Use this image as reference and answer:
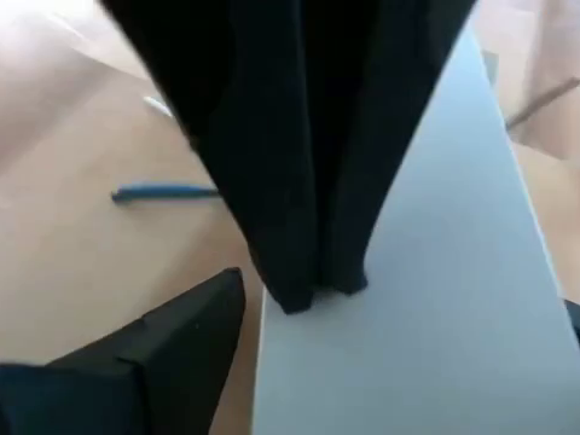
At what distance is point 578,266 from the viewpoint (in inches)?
4.16

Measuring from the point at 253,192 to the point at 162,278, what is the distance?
0.062 meters

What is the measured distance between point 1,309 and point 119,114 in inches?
2.57

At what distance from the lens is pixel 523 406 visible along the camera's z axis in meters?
0.057

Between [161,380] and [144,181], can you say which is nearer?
[161,380]

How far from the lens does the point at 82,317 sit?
0.324 feet

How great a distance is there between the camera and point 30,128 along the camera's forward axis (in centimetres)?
12.7

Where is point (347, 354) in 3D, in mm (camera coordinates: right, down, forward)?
(10, 23, 66)

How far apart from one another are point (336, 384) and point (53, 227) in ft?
0.290

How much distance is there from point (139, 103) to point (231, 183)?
10.0 cm

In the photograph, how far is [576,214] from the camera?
0.376 feet

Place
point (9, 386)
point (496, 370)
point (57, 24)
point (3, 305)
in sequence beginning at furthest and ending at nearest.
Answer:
point (57, 24)
point (3, 305)
point (496, 370)
point (9, 386)

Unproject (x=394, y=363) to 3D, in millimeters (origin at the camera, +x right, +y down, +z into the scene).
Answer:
(17, 24, 63)

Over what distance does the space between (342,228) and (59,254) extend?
0.083 meters

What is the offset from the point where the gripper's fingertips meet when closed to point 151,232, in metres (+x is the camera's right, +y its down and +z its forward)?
(-0.058, -0.015, 0.002)

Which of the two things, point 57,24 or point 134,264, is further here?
point 57,24

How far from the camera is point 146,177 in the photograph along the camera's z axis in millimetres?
119

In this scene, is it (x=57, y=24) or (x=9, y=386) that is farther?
(x=57, y=24)

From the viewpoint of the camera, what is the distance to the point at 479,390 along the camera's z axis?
5.9 cm

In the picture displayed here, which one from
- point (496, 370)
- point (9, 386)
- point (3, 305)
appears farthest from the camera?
point (3, 305)

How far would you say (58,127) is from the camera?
0.128m

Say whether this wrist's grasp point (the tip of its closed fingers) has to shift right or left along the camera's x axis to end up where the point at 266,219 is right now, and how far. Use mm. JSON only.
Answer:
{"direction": "left", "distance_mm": 24}

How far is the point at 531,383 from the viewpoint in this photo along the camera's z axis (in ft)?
0.191

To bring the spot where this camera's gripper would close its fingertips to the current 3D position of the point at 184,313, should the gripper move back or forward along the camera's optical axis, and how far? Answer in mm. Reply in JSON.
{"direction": "back", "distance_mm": 30}

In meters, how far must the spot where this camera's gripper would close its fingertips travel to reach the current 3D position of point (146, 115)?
0.088

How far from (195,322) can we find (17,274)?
2.25 inches

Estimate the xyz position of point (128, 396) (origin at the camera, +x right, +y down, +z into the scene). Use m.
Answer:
(-0.022, 0.025, 0.057)
